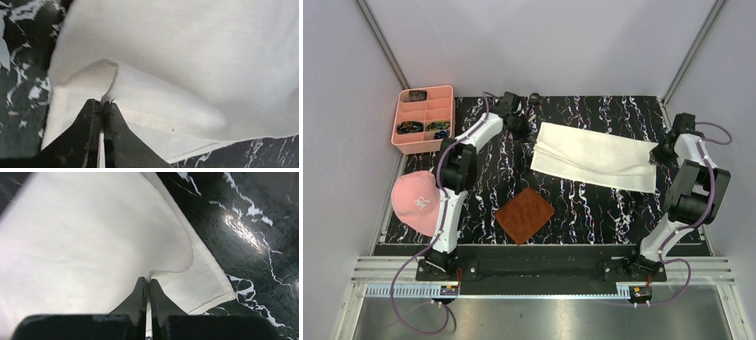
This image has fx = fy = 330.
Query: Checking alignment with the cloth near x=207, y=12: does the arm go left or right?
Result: Right
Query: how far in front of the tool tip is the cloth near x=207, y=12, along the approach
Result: 3.7 inches
